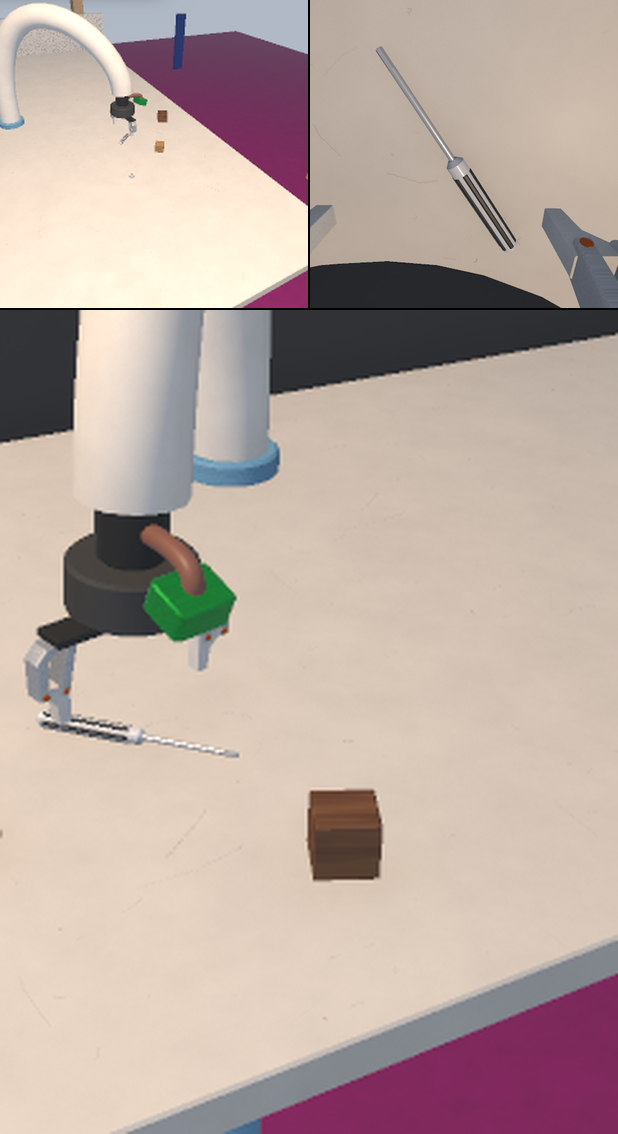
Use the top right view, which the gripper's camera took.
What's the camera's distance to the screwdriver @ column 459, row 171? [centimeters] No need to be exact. Approximately 11 cm
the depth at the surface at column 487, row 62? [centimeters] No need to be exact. Approximately 10 cm
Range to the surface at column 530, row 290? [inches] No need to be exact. Approximately 7 in
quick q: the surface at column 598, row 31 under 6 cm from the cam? No
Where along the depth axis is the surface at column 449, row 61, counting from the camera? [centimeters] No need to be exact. Approximately 10 cm
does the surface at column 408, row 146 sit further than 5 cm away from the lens Yes
